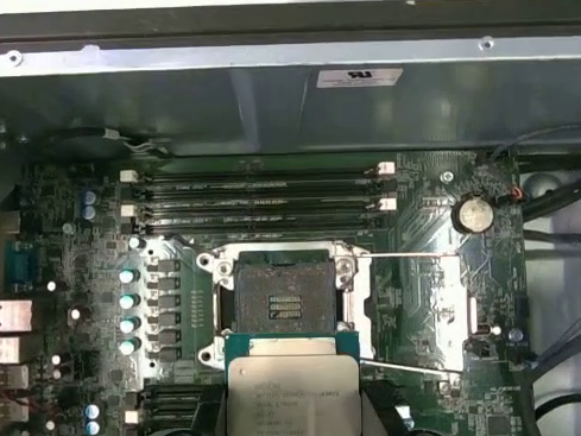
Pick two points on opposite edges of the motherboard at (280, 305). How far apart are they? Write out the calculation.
Actual size: about 28.0 cm
Edges: (31, 310), (525, 301)
Size in pixels = sqrt((525 - 31)^2 + (310 - 301)^2) = 494 px
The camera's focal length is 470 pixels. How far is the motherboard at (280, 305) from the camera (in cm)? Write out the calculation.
Distance = focal length * actual size / size in pixels = 470 * 28.0 / 494 = 26.6 cm
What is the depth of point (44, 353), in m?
0.277
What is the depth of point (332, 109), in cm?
21.2
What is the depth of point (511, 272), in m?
0.277
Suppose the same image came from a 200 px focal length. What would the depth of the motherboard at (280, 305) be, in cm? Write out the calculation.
Distance = focal length * actual size / size in pixels = 200 * 28.0 / 494 = 11.3 cm
